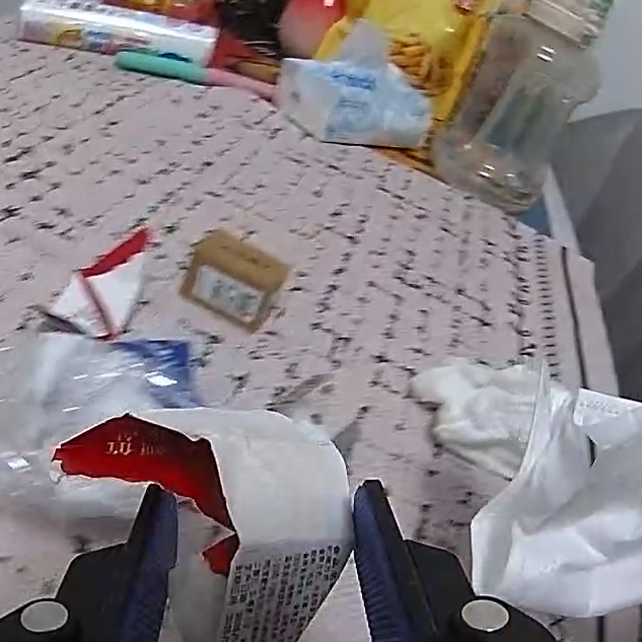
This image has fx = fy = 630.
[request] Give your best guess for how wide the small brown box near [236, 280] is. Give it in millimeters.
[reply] Somewhere near 49 millimeters.
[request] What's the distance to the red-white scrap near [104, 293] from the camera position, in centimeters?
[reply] 29.6 centimeters, roughly.
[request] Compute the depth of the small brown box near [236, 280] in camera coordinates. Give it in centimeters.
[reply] Estimated at 30.6 centimeters.
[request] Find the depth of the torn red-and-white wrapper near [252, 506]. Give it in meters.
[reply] About 0.107 meters from the camera.
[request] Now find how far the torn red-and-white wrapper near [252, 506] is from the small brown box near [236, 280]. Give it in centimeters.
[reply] Somewhere around 20.8 centimeters.
